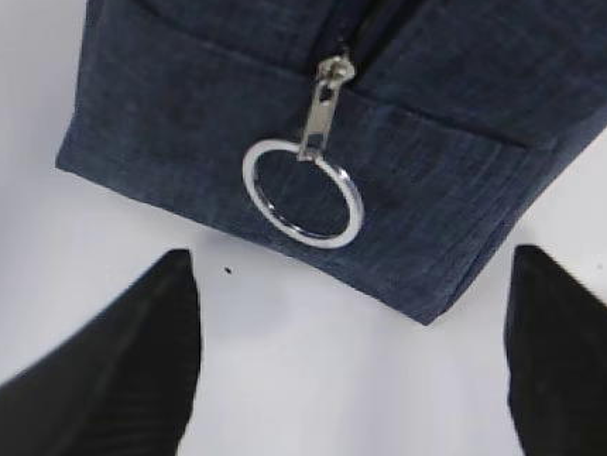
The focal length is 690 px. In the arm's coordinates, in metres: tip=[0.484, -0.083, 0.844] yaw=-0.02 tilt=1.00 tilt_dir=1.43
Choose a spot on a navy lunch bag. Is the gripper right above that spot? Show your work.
Navy lunch bag: at (466, 21)
Spot straight below the gripper: (283, 409)
Gap right in the image ≈ 0.016 m
Gap up in the image ≈ 0.041 m
Image right, in the arm's axes = (cos(yaw), sin(yaw)) = (cos(-0.02), sin(-0.02)) = (1.000, -0.020)
Image up, in the arm's axes = (-sin(yaw), cos(yaw)) = (0.020, 1.000)
Move = gap right * image right + gap up * image up = 0.016 * (1.000, -0.020) + 0.041 * (0.020, 1.000) = (0.017, 0.041) m
New position = tip + move = (0.484, -0.083) + (0.017, 0.041) = (0.501, -0.042) m
Length of the move = sqrt(0.017^2 + 0.041^2) = 0.044 m
Lined up (within 0.02 m)? 0.044 >= 0.02, so no
